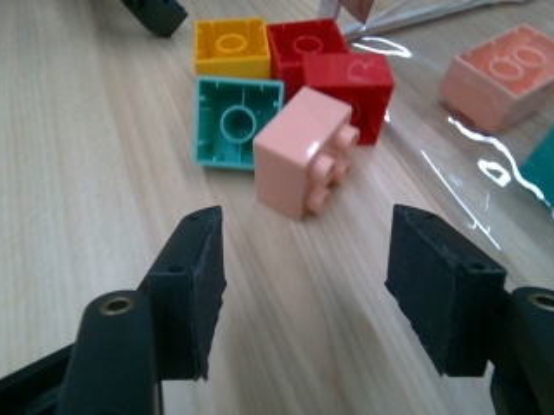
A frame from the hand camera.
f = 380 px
From the look of it, the point at 289,38 is 6.6 in from the camera.
In this photo, of the point at 219,30 and the point at 551,31, the more distant one is the point at 551,31.
From the lens, the point at 450,128 is about 6.4 in away.
